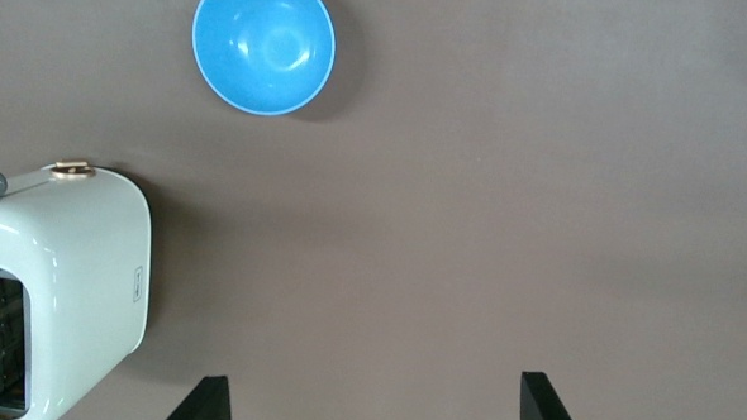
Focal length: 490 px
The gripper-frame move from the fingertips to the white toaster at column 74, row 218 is 29.4cm to the left, 1.9cm up and 28.0cm forward.
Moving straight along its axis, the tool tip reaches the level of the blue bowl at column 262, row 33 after 35.2cm.
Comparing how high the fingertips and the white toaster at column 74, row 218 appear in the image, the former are lower.
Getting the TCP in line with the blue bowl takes 13.9cm to the left and 19.9cm up.
